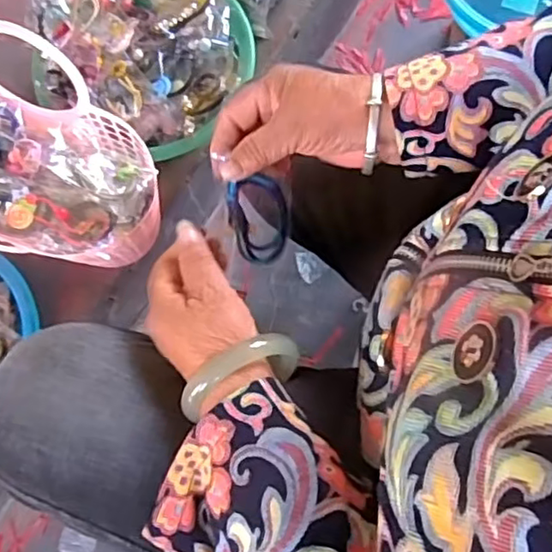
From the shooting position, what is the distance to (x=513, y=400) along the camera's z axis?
0.222m

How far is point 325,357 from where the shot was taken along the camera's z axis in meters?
0.851

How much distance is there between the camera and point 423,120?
36.6 centimetres

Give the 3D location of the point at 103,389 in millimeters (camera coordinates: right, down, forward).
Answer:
(-105, 67, 375)

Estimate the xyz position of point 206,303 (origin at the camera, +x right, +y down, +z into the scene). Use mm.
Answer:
(-42, 15, 367)

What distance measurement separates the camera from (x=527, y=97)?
1.166 feet

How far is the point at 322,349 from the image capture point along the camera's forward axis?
0.854 meters

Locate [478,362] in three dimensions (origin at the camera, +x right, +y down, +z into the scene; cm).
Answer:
(7.5, 3.1, 23.4)

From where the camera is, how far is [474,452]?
0.723ft

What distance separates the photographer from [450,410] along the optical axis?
23.9 centimetres

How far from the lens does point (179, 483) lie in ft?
1.131

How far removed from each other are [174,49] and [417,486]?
557 mm

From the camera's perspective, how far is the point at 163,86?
25.81 inches

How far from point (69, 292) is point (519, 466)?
0.558 m

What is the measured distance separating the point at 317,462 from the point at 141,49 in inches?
19.59
